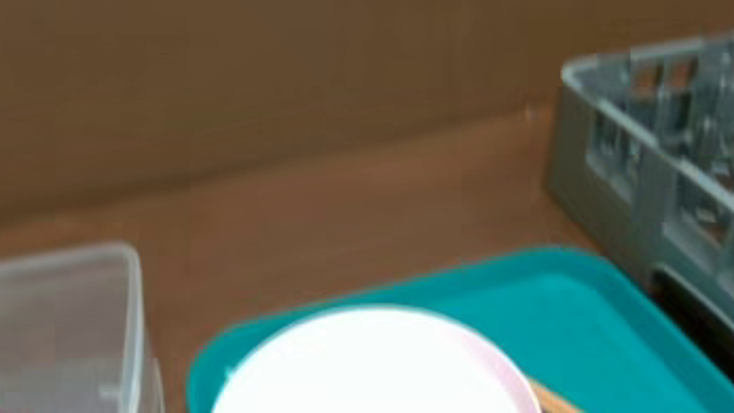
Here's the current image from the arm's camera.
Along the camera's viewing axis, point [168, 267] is 0.550m out.
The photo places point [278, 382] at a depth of 0.426m.
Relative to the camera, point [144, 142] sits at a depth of 0.621m.
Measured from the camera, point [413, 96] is 0.680m away.
